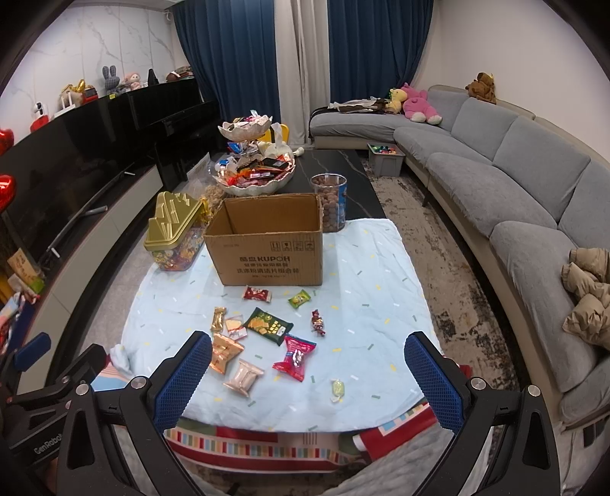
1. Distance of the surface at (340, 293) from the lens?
49.8 cm.
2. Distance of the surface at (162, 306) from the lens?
49.2 cm.
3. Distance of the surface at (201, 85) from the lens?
203.4 cm.
